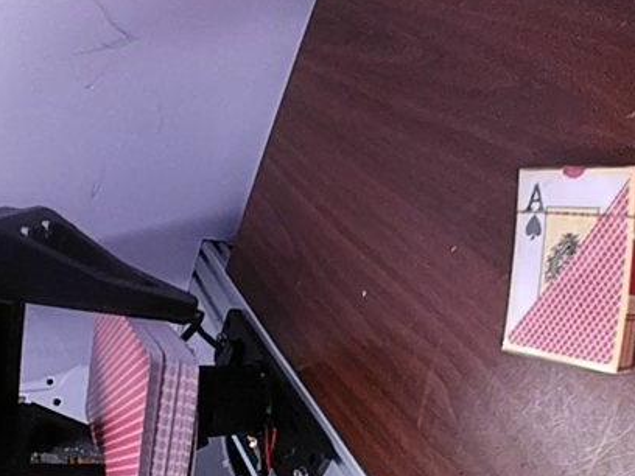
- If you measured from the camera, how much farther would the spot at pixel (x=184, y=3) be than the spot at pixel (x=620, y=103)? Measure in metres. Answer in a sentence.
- The front-to-back separation from the spot at pixel (x=620, y=103) back to the spot at pixel (x=184, y=3) is 0.237 m.
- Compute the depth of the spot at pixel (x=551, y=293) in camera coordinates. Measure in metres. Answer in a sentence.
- From where the picture was taken, the spot at pixel (x=551, y=293) is about 0.233 m away.
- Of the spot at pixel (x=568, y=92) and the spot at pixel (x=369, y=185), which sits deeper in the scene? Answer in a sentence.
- From the camera's viewpoint, the farther of the spot at pixel (x=568, y=92) and the spot at pixel (x=369, y=185) is the spot at pixel (x=369, y=185).
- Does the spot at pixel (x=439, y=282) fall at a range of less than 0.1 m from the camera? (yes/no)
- No.
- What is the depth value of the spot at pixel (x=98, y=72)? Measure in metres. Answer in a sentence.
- Along the camera's viewing axis, the spot at pixel (x=98, y=72) is 0.462 m out.
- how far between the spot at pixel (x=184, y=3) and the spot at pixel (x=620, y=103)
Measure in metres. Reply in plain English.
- Straight-line distance, the spot at pixel (x=184, y=3) to the spot at pixel (x=620, y=103): 0.396 m.
